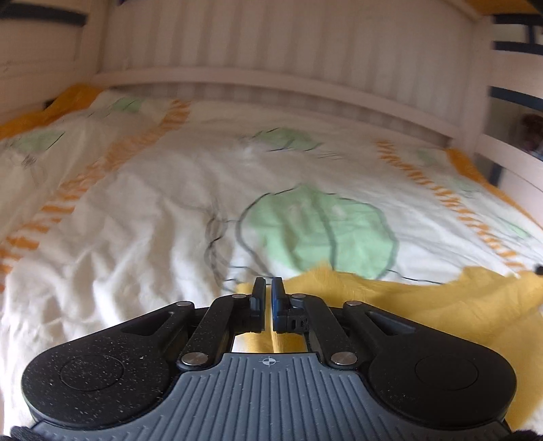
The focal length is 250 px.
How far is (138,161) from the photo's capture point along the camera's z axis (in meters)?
0.47

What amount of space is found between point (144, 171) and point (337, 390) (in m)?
0.48

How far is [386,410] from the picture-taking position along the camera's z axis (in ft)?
0.13

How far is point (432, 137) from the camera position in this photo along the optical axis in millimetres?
1031

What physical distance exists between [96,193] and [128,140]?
312 millimetres

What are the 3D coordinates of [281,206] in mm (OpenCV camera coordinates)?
(21, -31, 397)

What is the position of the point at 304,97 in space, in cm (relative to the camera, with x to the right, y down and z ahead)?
(15.2, -54.5, 96.1)

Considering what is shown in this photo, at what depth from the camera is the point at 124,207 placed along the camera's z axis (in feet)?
1.03

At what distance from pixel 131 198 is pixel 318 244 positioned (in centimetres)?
27.5

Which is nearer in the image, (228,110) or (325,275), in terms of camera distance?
(325,275)

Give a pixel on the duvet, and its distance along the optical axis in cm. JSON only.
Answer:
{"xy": [135, 221], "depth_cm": 29.1}

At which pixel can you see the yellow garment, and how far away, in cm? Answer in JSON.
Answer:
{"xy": [424, 305], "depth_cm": 21.9}

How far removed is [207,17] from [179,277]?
1.07m

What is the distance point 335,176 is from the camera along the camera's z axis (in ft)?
1.79

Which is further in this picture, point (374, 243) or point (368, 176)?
point (368, 176)

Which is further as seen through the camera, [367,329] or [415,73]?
[415,73]

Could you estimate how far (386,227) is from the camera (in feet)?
1.18

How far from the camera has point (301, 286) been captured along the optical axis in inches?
9.59

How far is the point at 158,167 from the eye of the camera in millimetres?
456

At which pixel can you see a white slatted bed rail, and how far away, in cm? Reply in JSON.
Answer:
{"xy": [271, 78], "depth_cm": 89.3}
